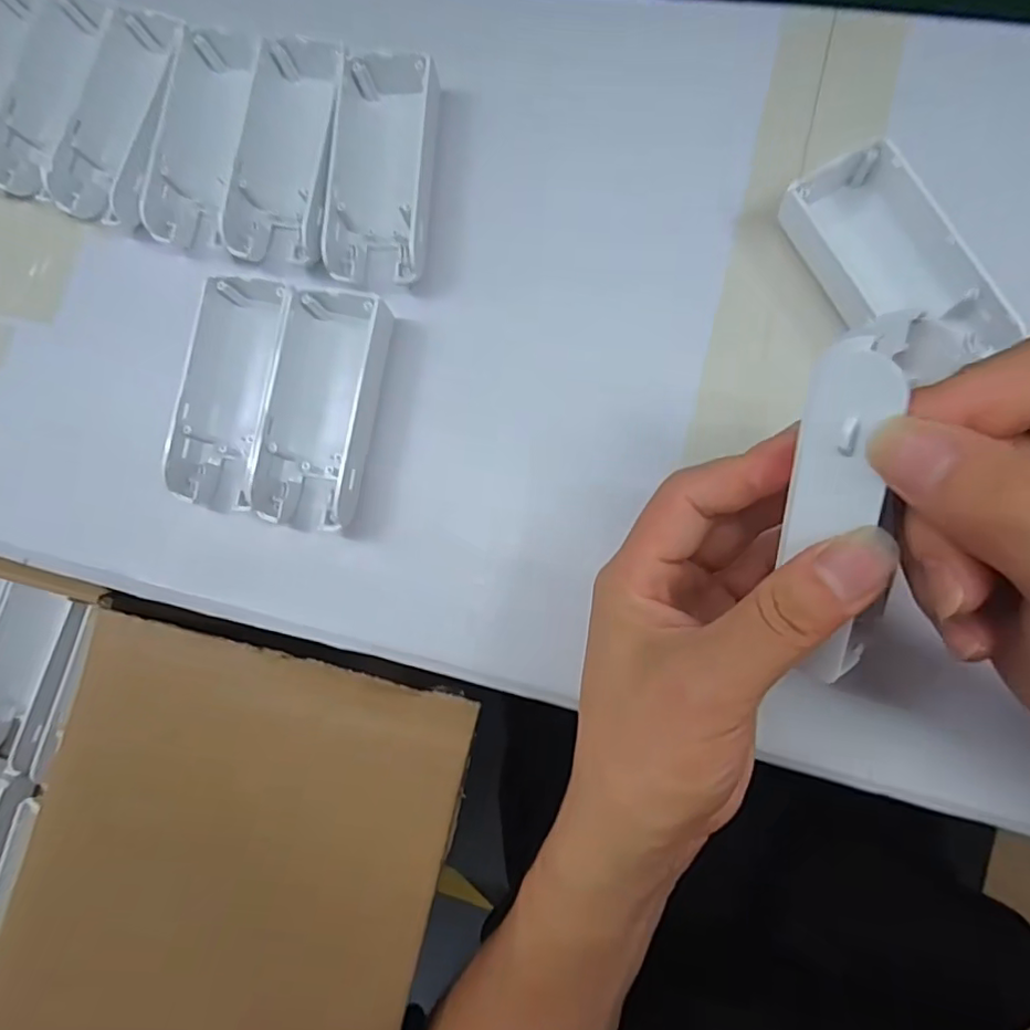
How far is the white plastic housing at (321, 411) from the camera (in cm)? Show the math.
Opposite edges: (348, 292), (295, 528)
Actual size ~ 11.4 cm
Size in pixels = sqrt((348 - 295)**2 + (528 - 292)**2) = 242 px
Focal length ~ 630 px
Distance from the camera = focal length * actual size / size in pixels = 630 * 11.4 / 242 = 29.7 cm
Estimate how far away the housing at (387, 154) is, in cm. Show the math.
Opposite edges: (384, 51), (364, 284)
Actual size ~ 11.5 cm
Size in pixels = sqrt((384 - 364)**2 + (284 - 51)**2) = 234 px
Distance from the camera = focal length * actual size / size in pixels = 630 * 11.5 / 234 = 31.0 cm
